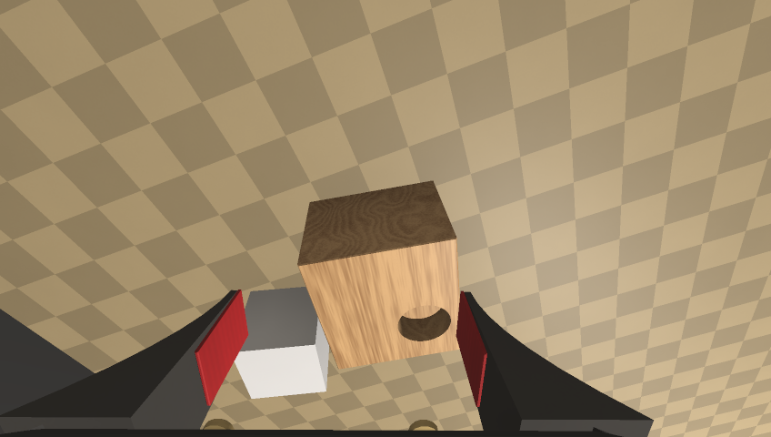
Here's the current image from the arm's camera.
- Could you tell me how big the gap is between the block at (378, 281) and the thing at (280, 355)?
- about 1.0 cm
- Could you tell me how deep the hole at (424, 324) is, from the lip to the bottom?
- about 1.5 cm
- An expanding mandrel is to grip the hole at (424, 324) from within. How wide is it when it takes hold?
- about 2.7 cm
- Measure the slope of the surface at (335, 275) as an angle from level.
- about 0 deg
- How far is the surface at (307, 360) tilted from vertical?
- about 90 deg
